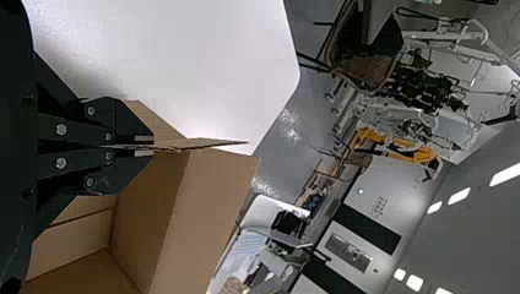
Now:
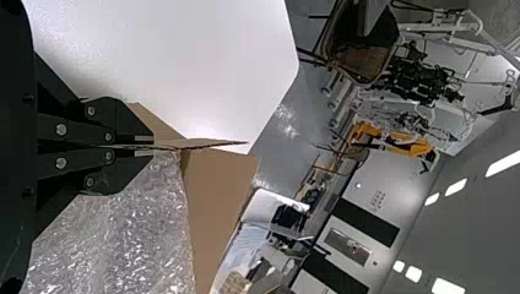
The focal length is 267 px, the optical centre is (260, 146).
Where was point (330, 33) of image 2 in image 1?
[334, 41]
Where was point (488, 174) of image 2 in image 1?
[492, 184]
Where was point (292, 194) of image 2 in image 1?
[293, 199]
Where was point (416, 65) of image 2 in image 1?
[420, 73]
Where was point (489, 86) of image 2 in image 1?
[494, 96]
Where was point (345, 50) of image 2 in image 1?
[349, 58]
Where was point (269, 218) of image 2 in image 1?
[268, 224]
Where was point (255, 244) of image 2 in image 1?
[254, 249]
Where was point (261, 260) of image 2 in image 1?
[260, 265]
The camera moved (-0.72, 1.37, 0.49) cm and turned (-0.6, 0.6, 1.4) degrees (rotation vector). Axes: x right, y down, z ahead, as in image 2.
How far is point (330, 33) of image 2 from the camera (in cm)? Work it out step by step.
Same point in image 1: (334, 41)
Lens distortion: small
With the camera's turn undone = (334, 41) rotated by (0.6, -0.6, -1.4) degrees = (329, 36)
Disparity in y = 36 - 33 = 3 px, too small to triangulate
Depth ≈ 167.3 cm
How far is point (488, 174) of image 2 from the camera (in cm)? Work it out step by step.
Same point in image 1: (492, 184)
Lens distortion: small
With the camera's turn undone = (492, 184) rotated by (0.6, -0.6, -1.4) degrees = (488, 175)
Disparity in y = 175 - 174 = 1 px, too small to triangulate
Depth ≈ 491.6 cm
